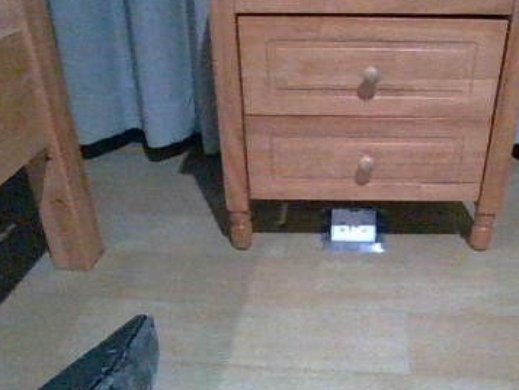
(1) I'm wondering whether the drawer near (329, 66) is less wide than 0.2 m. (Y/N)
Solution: Y
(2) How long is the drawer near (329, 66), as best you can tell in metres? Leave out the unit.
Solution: 0.379
